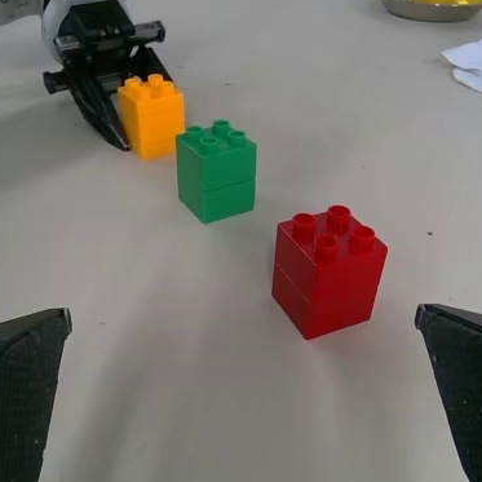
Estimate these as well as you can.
Sliding the red cube at pixel <328, 256> over to the green cube at pixel <213, 157> would move it in the image in this vertical direction: up.
If the red cube at pixel <328, 256> were picked up and set down at the green cube at pixel <213, 157>, it would have traveled across the image to the left.
